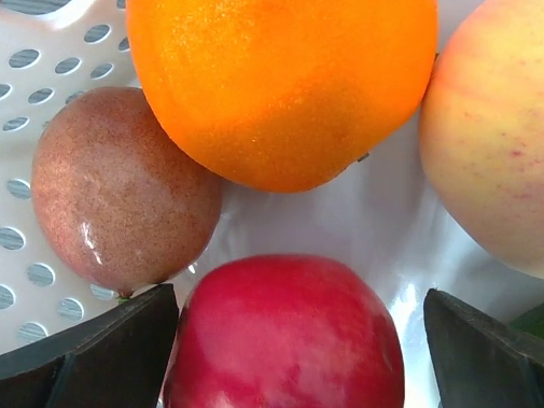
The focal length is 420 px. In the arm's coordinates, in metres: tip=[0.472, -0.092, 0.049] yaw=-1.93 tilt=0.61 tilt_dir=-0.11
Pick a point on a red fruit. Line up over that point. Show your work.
Red fruit: pixel (284, 364)
Where the gripper would land: (300, 295)
Gap right in the picture ≈ 0.005 m, ignoring height (the point only appears left of the landing spot because of the viewpoint)
Gap up in the picture ≈ 0.001 m
Picture right, in the arm's axes = (cos(yaw), sin(yaw)) = (cos(-1.93), sin(-1.93)) = (-0.352, -0.936)
Picture up, in the arm's axes = (-sin(yaw), cos(yaw)) = (0.936, -0.352)
Move = gap right × picture right + gap up × picture up = 0.005 × (-0.352, -0.936) + 0.001 × (0.936, -0.352) = (-0.001, -0.005) m
New position = tip + move = (0.472, -0.092) + (-0.001, -0.005) = (0.471, -0.097) m
Distance to move = √((-0.001)² + (-0.005)²) = 0.005 m
Lined up before moving (within 0.02 m)? 0.005 < 0.02, so yes
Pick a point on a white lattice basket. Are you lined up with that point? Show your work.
White lattice basket: pixel (15, 149)
Where the gripper would land: (300, 295)
Gap right in the picture ≈ -0.096 m
Gap up in the picture ≈ 0.049 m
Picture right, in the arm's axes = (cos(yaw), sin(yaw)) = (cos(-1.93), sin(-1.93)) = (-0.352, -0.936)
Picture up, in the arm's axes = (-sin(yaw), cos(yaw)) = (0.936, -0.352)
Move = gap right × picture right + gap up × picture up = -0.096 × (-0.352, -0.936) + 0.049 × (0.936, -0.352) = (0.080, 0.073) m
New position = tip + move = (0.472, -0.092) + (0.080, 0.073) = (0.552, -0.019) m
Distance to move = √(0.080² + 0.073²) = 0.108 m
Lined up (within 0.02 m)? 0.108 ≥ 0.02, so no
